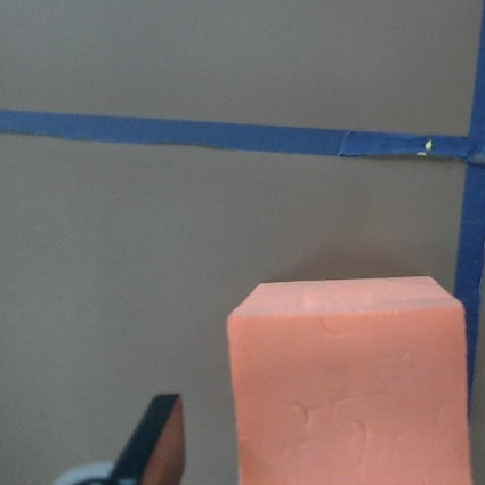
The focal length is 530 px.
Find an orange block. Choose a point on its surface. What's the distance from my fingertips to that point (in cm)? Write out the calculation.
Where the fingertips would meet: at (340, 403), depth ≈ 16.0 cm
Orange block: at (348, 368), depth ≈ 13.3 cm
Ahead = object depth - fingertip depth = 13.3 - 16.0 = -2.7 cm
Right of the fingertips ≈ 0.0 cm
Down from the fingertips ≈ -1.9 cm
Straight-line distance = √(ahead² + right² + down²) = √((-2.7)² + 0.0² + (-1.9)²) = 3.3 cm
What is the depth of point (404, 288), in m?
0.166
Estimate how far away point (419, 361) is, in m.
0.132
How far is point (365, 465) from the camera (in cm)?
13.3
